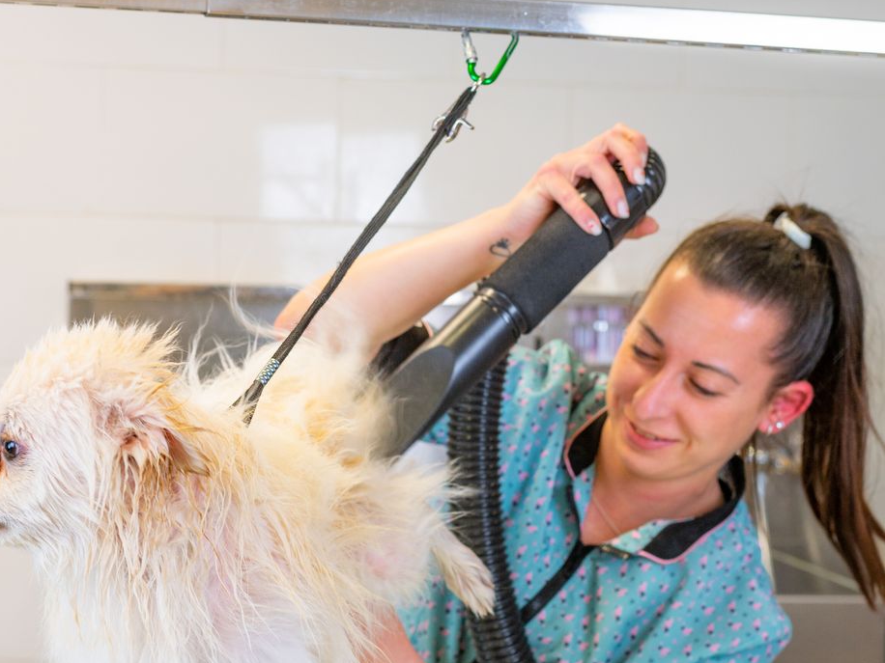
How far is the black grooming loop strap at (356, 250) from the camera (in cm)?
97.6
